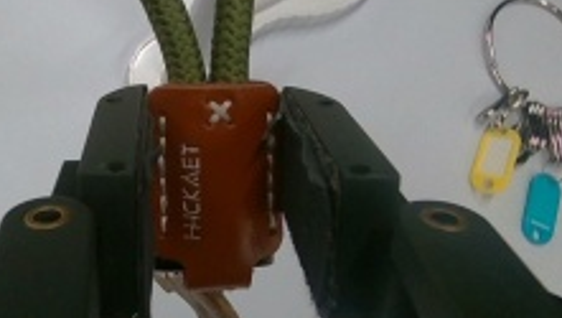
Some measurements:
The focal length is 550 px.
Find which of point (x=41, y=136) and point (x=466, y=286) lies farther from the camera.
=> point (x=41, y=136)
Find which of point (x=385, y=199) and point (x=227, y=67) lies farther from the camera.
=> point (x=227, y=67)
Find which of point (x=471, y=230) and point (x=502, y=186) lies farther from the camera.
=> point (x=502, y=186)
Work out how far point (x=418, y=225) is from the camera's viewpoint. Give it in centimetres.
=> around 7.9cm
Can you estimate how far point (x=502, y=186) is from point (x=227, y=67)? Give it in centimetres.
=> around 30.6cm
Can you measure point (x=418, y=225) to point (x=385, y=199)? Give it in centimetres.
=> around 0.6cm
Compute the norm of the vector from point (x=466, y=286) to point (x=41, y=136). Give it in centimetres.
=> around 26.7cm
